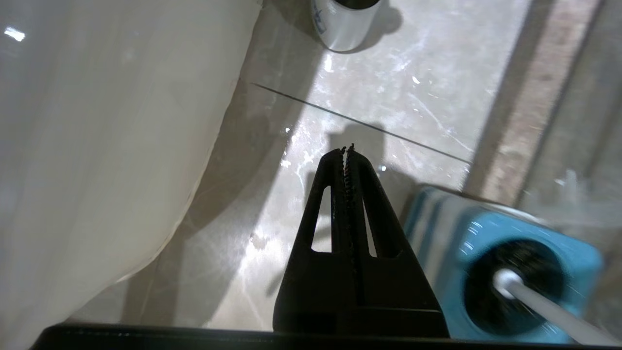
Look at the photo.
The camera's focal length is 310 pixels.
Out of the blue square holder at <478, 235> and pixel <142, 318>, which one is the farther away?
Pixel <142, 318>

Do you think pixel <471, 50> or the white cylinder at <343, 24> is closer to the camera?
The white cylinder at <343, 24>

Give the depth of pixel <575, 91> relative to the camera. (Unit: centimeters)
34.1 centimeters

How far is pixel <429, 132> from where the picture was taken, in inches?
15.3 inches

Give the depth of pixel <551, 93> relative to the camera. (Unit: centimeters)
34.0 centimeters

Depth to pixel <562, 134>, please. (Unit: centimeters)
34.7 centimeters

